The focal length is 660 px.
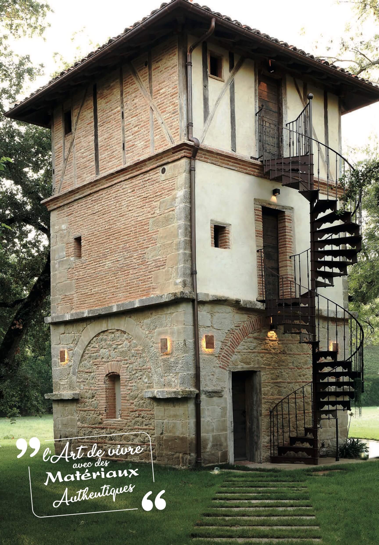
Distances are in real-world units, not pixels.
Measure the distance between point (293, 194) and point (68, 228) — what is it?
17.9ft

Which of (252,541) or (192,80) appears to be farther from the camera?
(192,80)

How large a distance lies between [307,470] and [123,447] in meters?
3.67

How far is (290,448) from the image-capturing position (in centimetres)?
1345

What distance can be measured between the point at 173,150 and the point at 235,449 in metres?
6.24

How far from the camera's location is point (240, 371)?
546 inches

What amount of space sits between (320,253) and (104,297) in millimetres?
4835

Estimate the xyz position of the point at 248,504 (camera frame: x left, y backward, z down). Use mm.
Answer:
(-810, -9070, 3183)

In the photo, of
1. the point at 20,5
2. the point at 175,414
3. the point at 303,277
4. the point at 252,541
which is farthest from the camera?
the point at 20,5

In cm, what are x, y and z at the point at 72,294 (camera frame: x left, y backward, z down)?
(279, -1580, 52)

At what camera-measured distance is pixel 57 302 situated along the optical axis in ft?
53.4

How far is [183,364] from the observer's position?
12.5 metres

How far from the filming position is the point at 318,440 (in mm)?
14664

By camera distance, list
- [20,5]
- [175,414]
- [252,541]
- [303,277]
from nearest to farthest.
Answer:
[252,541], [175,414], [303,277], [20,5]

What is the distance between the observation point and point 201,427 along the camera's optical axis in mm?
12398

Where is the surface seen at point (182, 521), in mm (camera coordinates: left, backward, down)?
(91, -8273, 3115)

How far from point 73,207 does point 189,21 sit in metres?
5.28

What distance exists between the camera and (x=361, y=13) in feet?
61.7

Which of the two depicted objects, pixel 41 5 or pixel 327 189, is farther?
pixel 41 5

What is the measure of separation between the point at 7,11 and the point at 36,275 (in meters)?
8.33

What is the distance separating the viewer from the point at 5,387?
18156mm

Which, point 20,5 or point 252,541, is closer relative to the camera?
point 252,541

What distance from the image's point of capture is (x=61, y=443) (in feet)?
52.0
